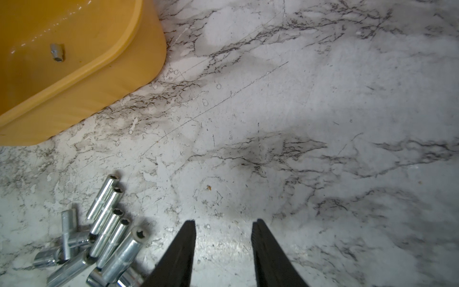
Which direction in the camera image, left or right, would you advise sending the gripper so it ends up farther from the long socket at column 96, row 250?
Answer:
right
Nudging the long socket at column 96, row 250 so it sits further from the image's vertical centre line means moving it which way, left or right?
Answer:
left
If the gripper pulled the shiny steel socket at column 125, row 254 sideways toward itself, which way would the shiny steel socket at column 125, row 254 slide, right or left, from the camera's view?
Answer:
right
